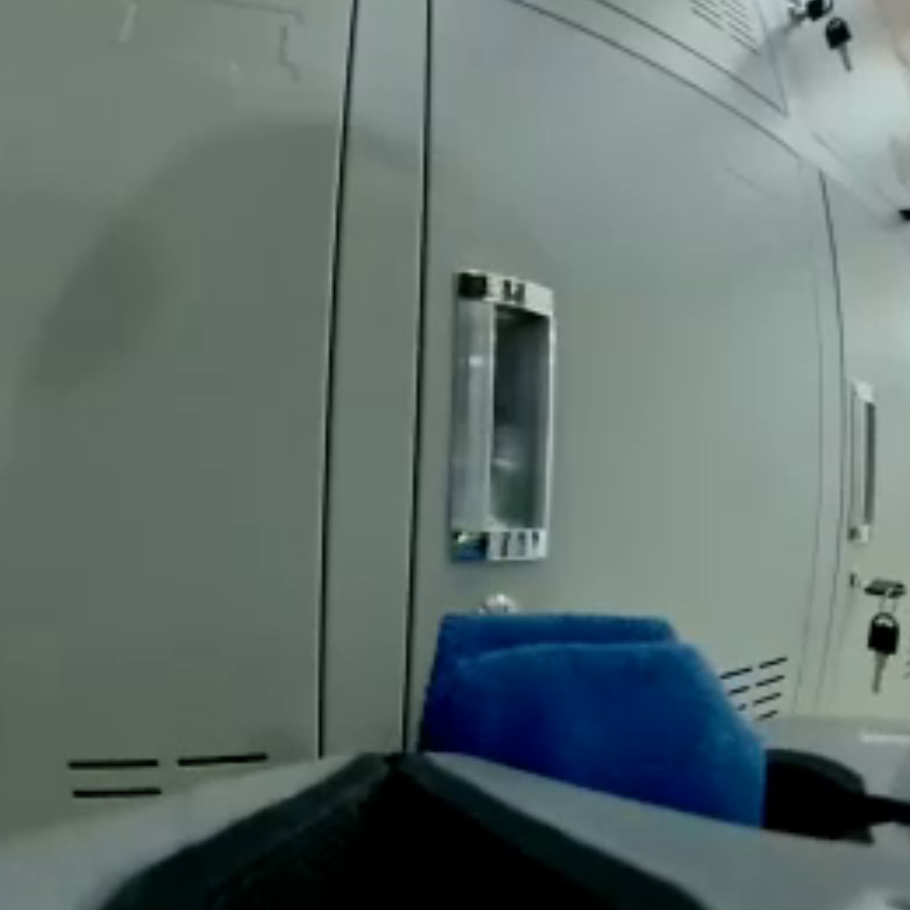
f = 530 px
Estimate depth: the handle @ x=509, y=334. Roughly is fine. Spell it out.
One hundred eighty-nine millimetres
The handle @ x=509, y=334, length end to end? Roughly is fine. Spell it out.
One hundred five millimetres
